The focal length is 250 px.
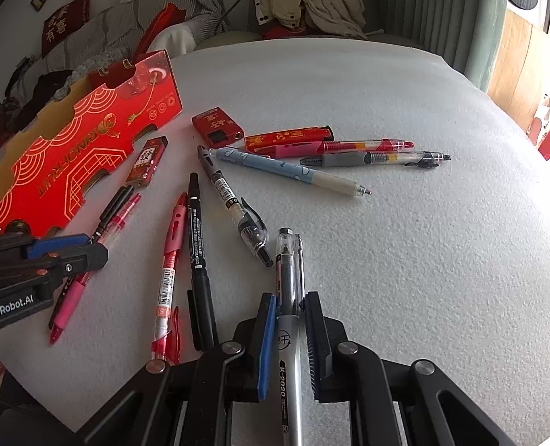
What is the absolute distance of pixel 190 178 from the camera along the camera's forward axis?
0.617 ft

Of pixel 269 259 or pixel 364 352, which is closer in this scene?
pixel 364 352

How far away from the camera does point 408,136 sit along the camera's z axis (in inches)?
8.39

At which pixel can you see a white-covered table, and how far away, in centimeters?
[430, 243], 14.0 centimeters

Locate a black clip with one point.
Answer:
[254, 212]

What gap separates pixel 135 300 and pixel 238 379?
0.11 m

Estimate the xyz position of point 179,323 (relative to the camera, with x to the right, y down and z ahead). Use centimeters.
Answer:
(-5.5, 5.6, 12.5)

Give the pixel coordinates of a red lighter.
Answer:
[289,138]

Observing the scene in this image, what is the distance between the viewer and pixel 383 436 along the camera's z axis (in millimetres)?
37

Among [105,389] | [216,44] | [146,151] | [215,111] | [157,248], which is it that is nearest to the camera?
[105,389]

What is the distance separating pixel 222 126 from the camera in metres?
0.23

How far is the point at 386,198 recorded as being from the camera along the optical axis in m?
0.17

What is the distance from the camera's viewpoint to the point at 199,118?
0.24 metres

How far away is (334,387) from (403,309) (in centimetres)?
7.8

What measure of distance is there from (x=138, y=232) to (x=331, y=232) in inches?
5.58

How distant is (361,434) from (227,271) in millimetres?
116

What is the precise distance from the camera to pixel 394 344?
0.349 ft

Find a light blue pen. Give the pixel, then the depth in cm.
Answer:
(289,171), 18.2 cm

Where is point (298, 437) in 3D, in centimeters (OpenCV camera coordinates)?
(0.9, 9.2, 7.7)

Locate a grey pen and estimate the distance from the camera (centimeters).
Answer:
(291, 348), 10.1 centimeters

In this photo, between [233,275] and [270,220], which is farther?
[270,220]

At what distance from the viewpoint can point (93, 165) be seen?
200mm
